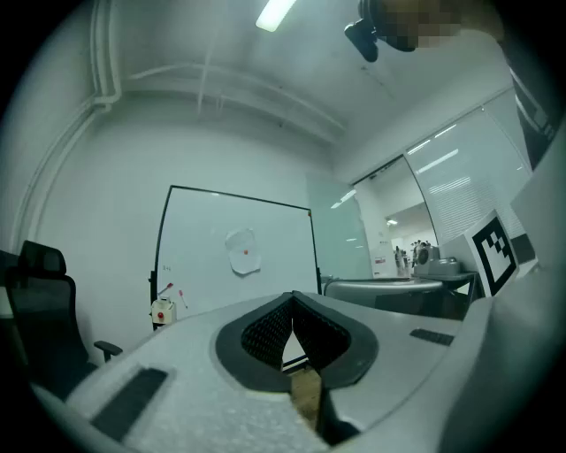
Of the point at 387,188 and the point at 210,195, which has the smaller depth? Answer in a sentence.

It looks like the point at 210,195 is nearer.

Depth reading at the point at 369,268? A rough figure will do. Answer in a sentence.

I'd say 1.7 meters.

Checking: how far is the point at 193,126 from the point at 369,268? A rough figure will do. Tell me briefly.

Just about 3.0 meters.

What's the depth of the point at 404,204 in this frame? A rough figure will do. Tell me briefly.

Looks like 1.8 meters.

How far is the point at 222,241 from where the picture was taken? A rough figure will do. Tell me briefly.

0.8 meters, roughly.

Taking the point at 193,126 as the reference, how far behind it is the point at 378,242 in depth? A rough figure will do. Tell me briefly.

Something like 0.7 meters.

